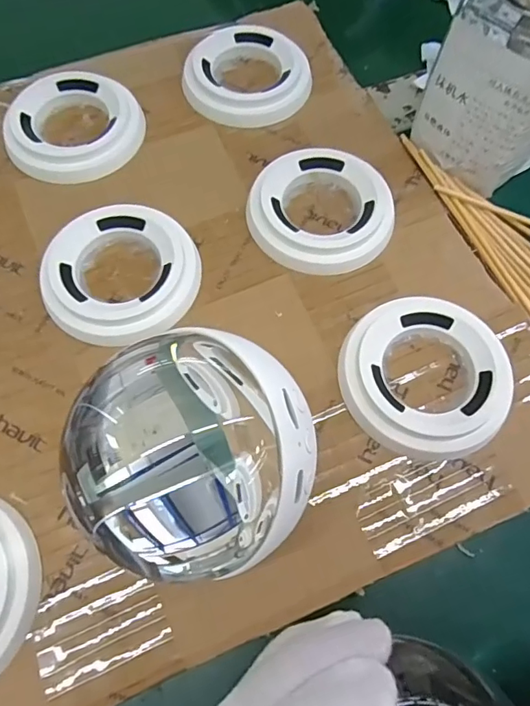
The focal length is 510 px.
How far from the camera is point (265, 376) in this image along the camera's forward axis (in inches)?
5.74

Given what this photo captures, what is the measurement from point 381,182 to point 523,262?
80 millimetres

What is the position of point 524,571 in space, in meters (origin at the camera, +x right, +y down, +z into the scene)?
(0.104, 0.087, 0.202)

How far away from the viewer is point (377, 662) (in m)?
0.13

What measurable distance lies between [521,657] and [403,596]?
48 mm

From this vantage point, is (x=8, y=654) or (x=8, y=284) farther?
(x=8, y=284)

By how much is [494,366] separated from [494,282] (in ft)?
0.17

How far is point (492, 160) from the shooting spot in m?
0.25

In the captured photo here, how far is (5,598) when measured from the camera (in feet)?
0.58

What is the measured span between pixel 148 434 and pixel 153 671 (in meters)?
0.10

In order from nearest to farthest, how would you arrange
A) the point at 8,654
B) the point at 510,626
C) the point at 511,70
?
the point at 8,654, the point at 510,626, the point at 511,70

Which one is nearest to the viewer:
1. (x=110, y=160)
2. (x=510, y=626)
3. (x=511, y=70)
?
(x=510, y=626)

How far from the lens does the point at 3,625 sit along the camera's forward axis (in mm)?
173

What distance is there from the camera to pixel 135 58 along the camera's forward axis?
296 millimetres

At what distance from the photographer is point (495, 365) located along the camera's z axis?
8.32 inches

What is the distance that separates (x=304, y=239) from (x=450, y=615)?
0.17m

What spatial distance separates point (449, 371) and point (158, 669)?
164 millimetres

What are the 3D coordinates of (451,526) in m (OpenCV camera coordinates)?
(0.073, 0.068, 0.197)

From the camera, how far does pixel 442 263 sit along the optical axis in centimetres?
24.7

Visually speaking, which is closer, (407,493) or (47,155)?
(407,493)

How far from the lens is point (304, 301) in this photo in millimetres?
236

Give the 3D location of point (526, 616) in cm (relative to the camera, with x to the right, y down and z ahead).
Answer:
(10.1, 10.2, 19.5)

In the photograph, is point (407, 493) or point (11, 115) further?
point (11, 115)
